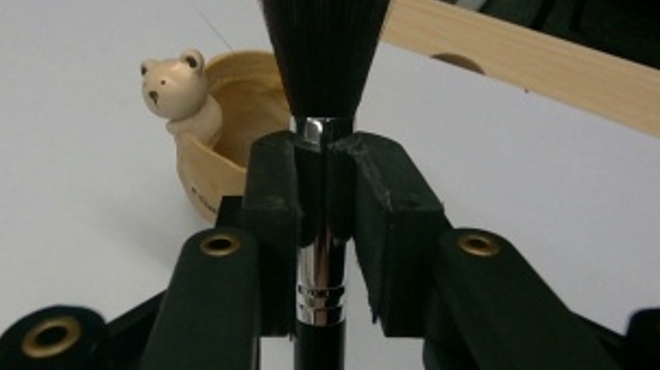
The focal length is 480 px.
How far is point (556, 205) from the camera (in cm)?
25.3
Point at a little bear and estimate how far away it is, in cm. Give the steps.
Position in the image: (181, 103)
Edge pixels: (167, 59), (192, 134)
Size in the image = sqrt((192 - 167)**2 + (134 - 59)**2) = 79 px
True size ~ 3.2 cm
Depth = focal length * true size / size in the image = 480 * 3.2 / 79 = 19.4 cm
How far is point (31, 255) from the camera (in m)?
0.252
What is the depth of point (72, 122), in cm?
31.2
